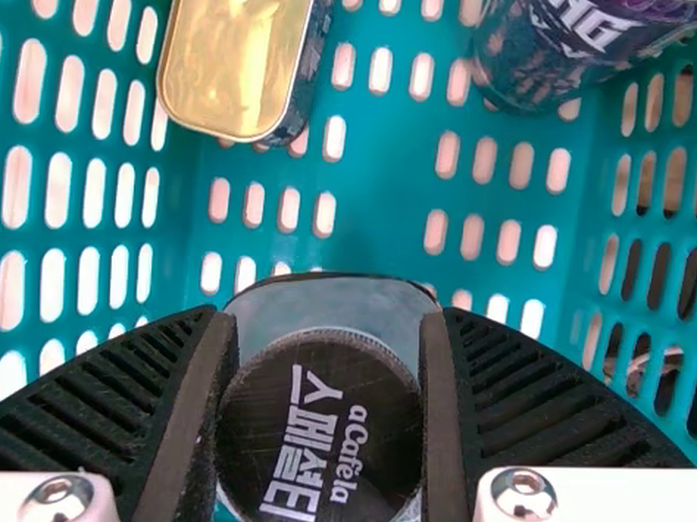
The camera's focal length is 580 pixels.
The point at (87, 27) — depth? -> 20.5 centimeters
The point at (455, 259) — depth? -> 28.2 centimeters
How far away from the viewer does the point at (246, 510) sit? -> 10.7 centimeters
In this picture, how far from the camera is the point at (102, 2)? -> 21.0 centimeters
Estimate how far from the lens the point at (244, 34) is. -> 23.1 centimeters
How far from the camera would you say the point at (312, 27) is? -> 23.6 centimeters
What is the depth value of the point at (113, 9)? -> 21.7 centimeters
